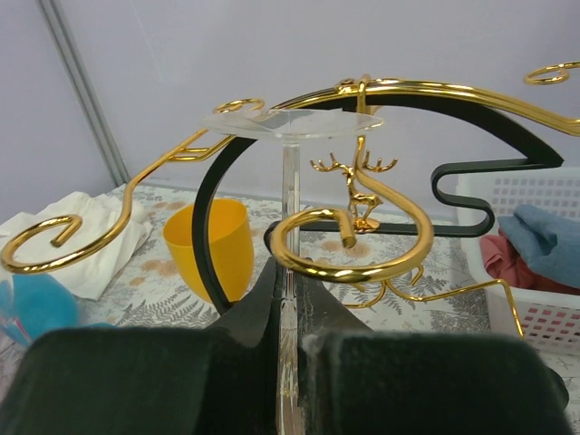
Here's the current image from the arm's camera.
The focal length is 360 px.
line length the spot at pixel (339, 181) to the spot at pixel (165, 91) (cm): 40.0
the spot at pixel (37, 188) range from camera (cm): 74.9
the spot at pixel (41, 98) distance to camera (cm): 73.4
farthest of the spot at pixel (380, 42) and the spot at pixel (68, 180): spot at pixel (68, 180)
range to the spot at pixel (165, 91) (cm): 72.0
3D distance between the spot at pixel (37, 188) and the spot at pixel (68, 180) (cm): 6.9
